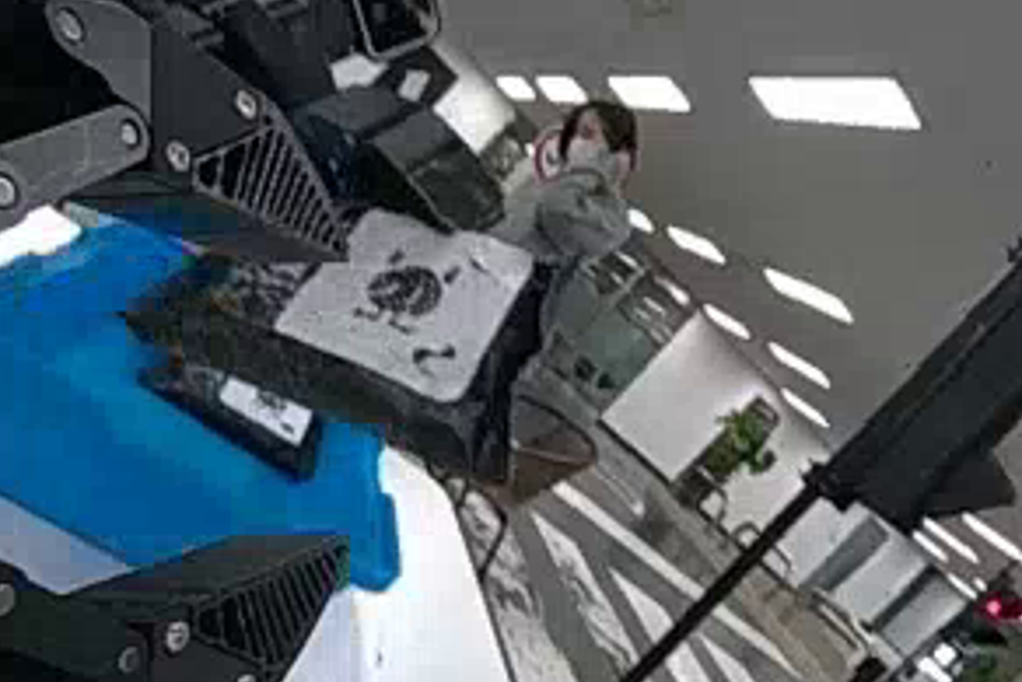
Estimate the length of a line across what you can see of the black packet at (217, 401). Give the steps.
Physical size ≈ 13.3 cm
Edges: (148, 367), (317, 452)
Apparent size = √((317 - 148)² + (452 - 367)²) = 189 px
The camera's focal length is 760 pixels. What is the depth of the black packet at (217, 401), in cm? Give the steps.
Depth = focal length × physical size / apparent size = 760 × 13.3 / 189 = 53.5 cm
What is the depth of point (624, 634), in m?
3.93
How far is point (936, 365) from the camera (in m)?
1.91
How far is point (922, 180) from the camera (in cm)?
384.5
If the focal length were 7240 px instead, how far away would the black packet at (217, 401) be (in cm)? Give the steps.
Depth = focal length × physical size / apparent size = 7240 × 13.3 / 189 = 509.5 cm
